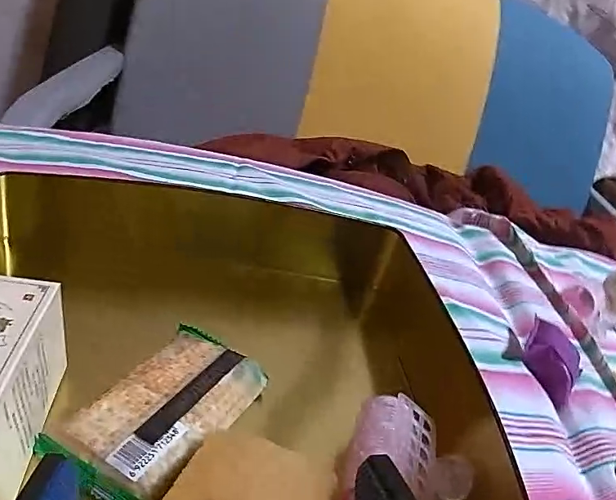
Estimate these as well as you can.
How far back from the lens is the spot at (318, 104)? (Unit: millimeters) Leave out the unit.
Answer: 1001
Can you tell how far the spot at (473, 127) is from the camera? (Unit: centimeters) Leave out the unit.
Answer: 104.9
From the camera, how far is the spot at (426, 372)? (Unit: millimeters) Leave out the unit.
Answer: 266
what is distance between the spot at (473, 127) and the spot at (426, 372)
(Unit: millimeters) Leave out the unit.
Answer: 906
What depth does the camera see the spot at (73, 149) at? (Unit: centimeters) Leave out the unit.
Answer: 44.6
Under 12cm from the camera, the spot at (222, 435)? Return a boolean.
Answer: false
